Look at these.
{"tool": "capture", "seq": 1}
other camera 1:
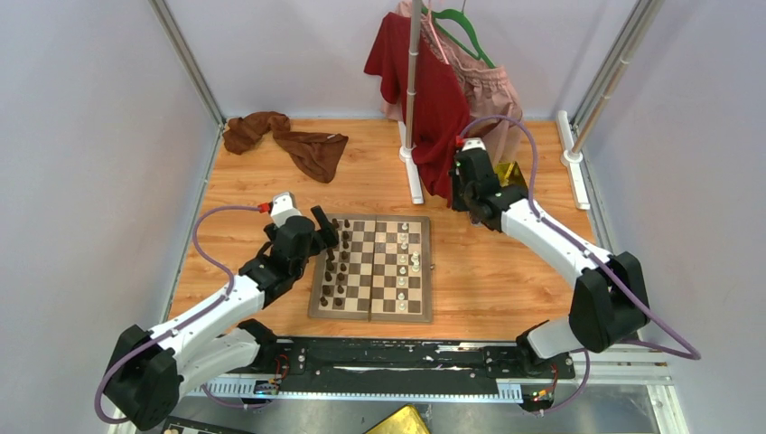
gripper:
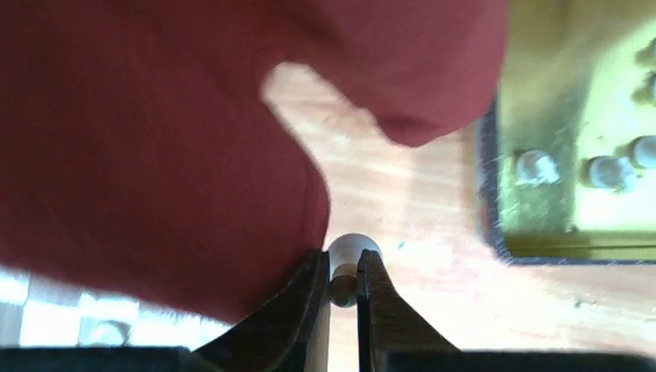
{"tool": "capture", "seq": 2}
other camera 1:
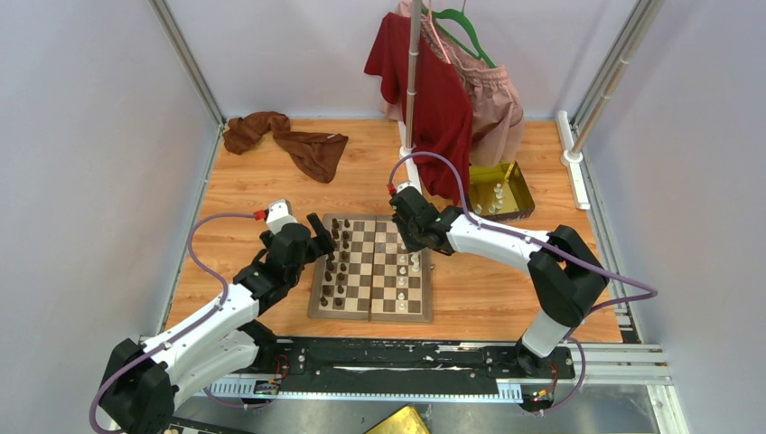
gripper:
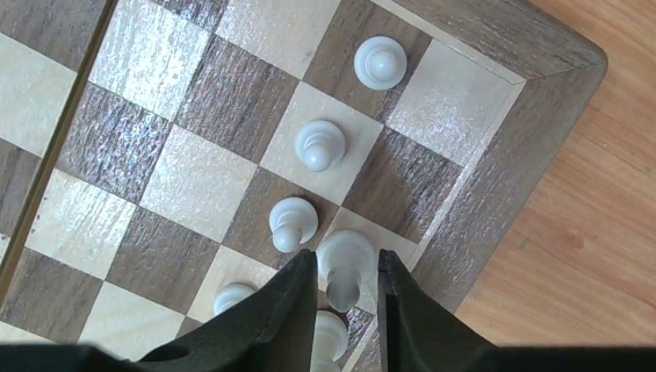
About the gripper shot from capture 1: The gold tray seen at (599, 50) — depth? 25.6 cm
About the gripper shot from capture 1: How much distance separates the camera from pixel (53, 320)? 27.0 cm
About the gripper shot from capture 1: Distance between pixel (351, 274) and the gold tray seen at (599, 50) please 21.6 cm
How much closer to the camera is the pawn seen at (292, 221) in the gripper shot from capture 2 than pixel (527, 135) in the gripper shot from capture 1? 10.0 cm
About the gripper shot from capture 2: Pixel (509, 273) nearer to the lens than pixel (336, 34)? no
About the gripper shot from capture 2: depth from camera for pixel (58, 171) 16.6 cm
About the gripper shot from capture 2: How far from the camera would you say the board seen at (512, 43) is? 15.1 cm
